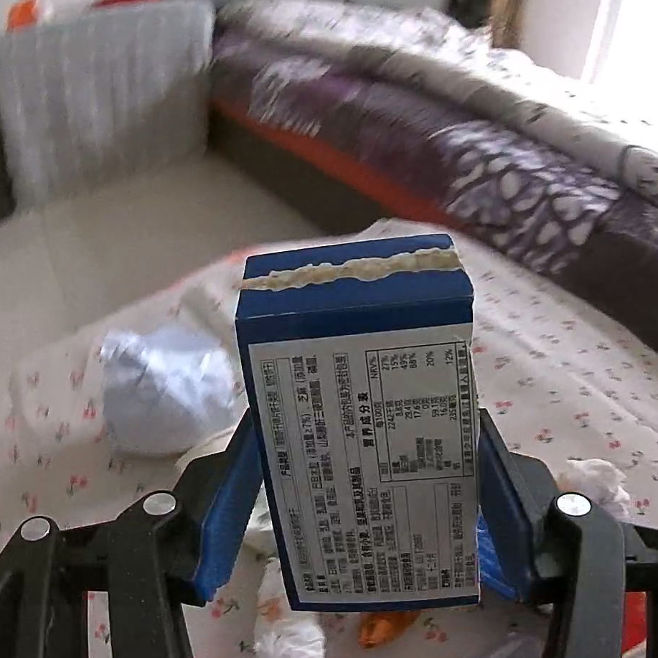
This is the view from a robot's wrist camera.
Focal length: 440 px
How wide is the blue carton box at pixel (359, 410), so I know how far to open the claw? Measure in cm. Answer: Something like 5.4 cm.
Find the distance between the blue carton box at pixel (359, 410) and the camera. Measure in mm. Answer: 104 mm from the camera.
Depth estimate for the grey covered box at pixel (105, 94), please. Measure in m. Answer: Approximately 0.942 m.
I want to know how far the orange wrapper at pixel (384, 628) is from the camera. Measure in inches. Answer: Its depth is about 8.0 in.
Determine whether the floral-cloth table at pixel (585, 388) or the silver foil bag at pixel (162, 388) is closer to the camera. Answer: The nearer one is the silver foil bag.
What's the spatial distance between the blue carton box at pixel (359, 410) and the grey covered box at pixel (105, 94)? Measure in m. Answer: Close to 1.264 m.
